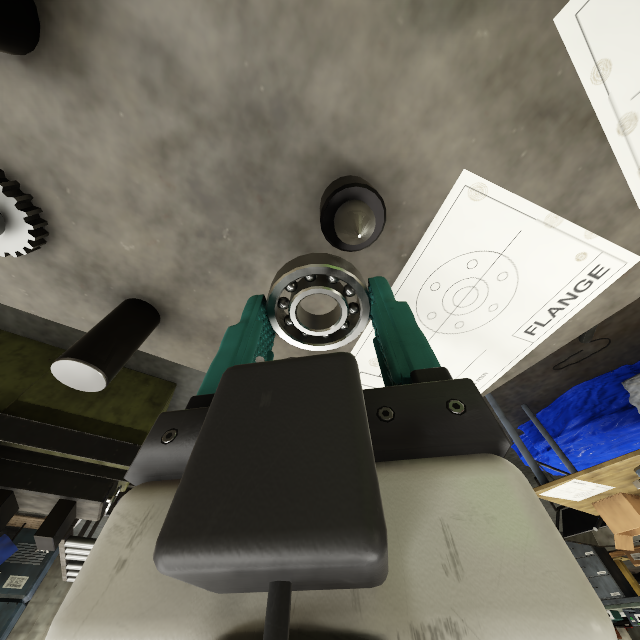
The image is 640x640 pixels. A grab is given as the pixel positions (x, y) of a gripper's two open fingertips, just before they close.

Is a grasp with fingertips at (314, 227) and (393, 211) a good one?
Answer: Yes

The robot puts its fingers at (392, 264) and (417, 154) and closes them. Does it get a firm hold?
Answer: No

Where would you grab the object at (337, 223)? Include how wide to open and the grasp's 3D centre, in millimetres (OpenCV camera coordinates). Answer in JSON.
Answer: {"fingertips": [[322, 236], [387, 203]], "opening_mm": 50, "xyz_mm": [24, -70, 177]}

